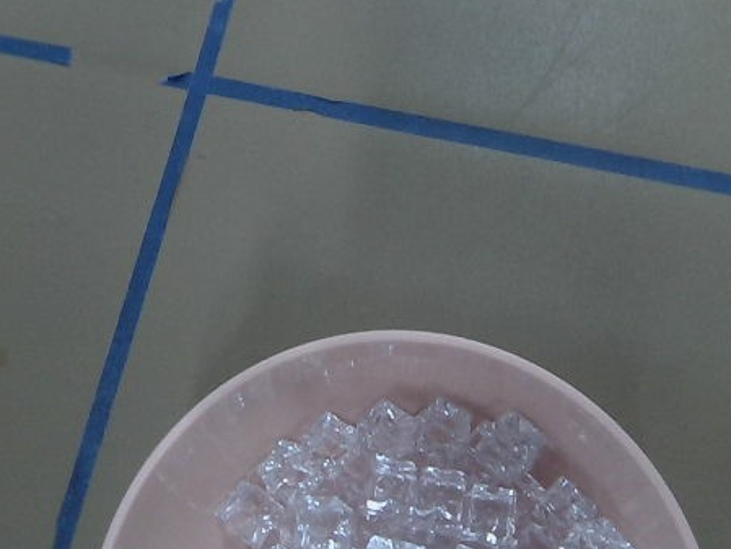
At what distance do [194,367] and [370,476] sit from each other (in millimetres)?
106

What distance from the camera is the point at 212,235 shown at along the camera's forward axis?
1.214ft

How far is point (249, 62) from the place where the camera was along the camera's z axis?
38.4 centimetres

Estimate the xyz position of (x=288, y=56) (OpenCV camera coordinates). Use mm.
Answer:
(-39, -111, 382)

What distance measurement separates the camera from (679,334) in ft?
1.11

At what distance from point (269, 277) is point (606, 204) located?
0.16 meters

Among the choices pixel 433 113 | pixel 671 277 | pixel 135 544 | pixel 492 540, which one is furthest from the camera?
pixel 433 113

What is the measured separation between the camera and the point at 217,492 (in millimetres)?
303

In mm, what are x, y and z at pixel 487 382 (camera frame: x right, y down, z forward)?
(45, 39, 276)

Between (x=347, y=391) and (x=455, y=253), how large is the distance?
0.297 ft

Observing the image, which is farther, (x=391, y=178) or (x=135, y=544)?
(x=391, y=178)

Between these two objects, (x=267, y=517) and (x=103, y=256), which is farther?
(x=103, y=256)

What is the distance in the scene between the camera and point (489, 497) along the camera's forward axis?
0.29 metres

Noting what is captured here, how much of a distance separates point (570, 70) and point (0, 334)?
307mm

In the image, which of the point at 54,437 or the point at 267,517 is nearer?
the point at 267,517

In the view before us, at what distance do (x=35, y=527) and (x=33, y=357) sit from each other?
0.08m

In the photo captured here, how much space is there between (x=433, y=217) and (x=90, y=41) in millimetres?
203

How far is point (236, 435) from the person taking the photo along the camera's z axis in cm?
28.8

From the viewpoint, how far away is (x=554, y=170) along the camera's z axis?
14.09 inches

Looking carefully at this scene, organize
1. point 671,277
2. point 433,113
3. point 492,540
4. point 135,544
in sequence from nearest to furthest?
point 135,544 → point 492,540 → point 671,277 → point 433,113

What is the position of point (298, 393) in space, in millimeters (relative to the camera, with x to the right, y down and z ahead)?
(-26, 46, 289)

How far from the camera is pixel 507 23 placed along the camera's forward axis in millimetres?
373

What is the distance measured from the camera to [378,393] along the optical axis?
312 mm
